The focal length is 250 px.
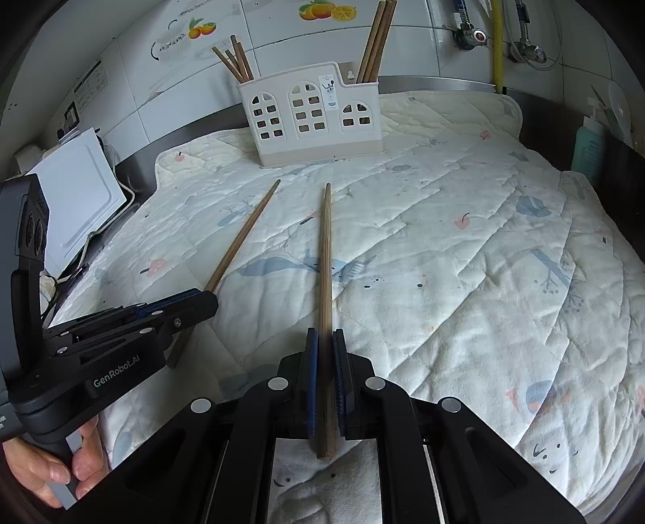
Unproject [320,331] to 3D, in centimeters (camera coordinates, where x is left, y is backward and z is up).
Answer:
(0.1, -12.9, -3.0)

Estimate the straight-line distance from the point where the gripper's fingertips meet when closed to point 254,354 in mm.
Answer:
40

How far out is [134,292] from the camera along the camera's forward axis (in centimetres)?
19.7

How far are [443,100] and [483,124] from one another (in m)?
0.09

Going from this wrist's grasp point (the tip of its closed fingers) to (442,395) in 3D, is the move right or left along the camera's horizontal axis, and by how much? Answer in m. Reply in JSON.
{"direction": "right", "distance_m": 0.054}

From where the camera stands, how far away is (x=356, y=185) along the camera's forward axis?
0.819 ft

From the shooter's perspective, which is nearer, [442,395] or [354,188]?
[442,395]

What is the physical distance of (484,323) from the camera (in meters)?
0.11

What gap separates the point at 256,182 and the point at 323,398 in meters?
0.29

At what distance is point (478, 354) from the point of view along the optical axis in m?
0.10

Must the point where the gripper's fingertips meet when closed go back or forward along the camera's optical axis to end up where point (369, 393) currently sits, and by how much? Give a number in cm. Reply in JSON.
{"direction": "back", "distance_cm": 5.4}

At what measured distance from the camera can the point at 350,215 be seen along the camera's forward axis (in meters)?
0.21

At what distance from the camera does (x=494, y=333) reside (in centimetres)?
10.6

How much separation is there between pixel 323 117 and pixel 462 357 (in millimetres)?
316

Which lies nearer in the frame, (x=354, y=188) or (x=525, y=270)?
(x=525, y=270)

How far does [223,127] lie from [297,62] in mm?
193

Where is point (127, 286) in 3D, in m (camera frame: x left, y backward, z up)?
(0.208, -0.207, -0.013)

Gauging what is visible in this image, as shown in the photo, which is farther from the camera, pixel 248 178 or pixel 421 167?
pixel 248 178

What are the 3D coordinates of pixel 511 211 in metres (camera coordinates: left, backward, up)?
(-0.175, -0.174, 0.058)

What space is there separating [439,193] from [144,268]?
31.7 centimetres

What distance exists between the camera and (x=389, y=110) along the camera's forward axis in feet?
1.14

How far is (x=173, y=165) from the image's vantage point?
44.7 cm

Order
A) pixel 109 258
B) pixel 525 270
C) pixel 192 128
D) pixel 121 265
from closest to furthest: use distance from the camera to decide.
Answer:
pixel 525 270 → pixel 121 265 → pixel 109 258 → pixel 192 128

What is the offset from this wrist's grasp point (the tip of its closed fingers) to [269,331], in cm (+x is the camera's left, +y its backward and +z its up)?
(3.2, -1.1, 0.3)

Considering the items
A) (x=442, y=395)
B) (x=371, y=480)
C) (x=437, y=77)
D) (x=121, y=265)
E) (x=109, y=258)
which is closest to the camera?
(x=371, y=480)

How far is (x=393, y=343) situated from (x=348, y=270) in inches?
2.35

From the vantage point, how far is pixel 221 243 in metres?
0.22
